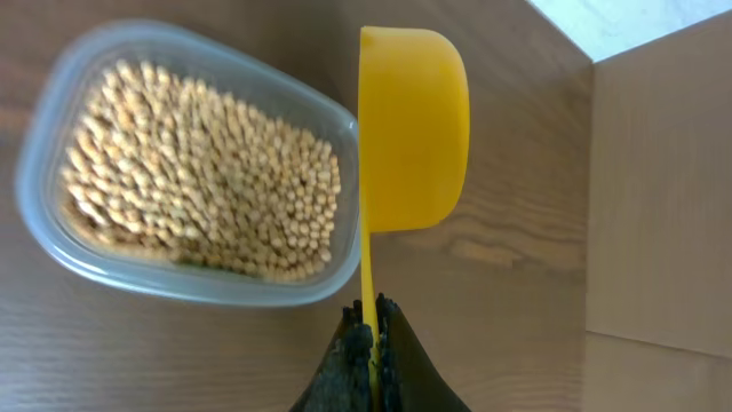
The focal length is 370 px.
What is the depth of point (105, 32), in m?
0.156
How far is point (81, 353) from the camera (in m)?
0.200
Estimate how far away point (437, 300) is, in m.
0.352
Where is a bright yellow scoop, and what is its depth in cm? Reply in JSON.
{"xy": [413, 81], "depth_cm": 10.9}
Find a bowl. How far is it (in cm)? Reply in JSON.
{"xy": [133, 40], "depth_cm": 16.2}
